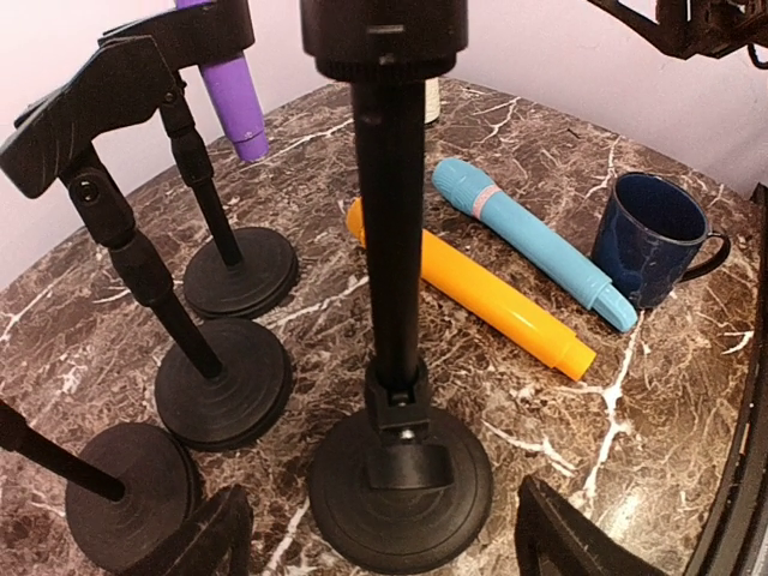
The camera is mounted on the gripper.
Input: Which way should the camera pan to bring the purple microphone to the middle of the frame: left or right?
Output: Left
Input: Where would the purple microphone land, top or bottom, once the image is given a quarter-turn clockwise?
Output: Top
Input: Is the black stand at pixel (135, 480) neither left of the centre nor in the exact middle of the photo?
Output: No
